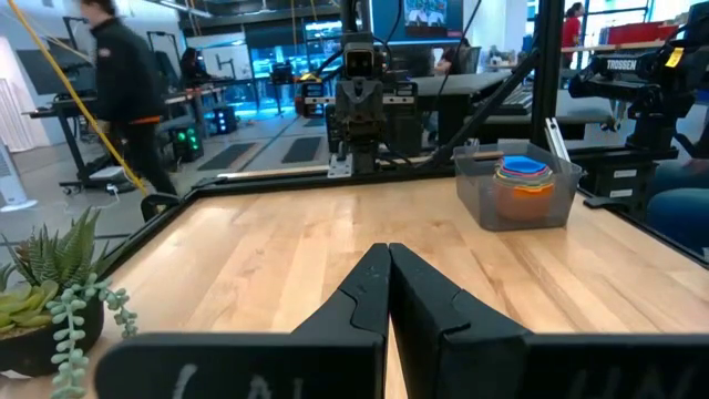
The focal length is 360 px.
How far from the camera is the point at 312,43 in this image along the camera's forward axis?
492.4cm

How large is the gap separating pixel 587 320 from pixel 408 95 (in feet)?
1.29

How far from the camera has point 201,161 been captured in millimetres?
4463

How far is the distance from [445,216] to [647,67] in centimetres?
54.6

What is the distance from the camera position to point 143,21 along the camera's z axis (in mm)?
4628

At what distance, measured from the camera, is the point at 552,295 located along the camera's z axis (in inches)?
14.63

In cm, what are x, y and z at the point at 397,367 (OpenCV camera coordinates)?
(3.4, 14.0, 30.4)

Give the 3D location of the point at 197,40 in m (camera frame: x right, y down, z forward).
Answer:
(-2.235, -2.277, 4.982)

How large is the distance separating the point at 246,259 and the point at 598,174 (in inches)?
28.14

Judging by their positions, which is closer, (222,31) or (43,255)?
(43,255)

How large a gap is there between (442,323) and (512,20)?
5.25 metres

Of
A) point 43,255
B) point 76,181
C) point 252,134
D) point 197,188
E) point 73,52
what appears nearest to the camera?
point 43,255

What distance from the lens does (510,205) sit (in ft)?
1.63

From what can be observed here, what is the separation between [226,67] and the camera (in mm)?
5069

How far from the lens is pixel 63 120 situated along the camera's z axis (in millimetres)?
3617

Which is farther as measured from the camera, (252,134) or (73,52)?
(252,134)

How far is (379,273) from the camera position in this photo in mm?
83

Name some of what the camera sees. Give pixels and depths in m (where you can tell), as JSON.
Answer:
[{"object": "person", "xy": [122, 90]}, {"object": "basket", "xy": [486, 200], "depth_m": 0.507}, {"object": "stacked cups", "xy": [522, 173], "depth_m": 0.506}]
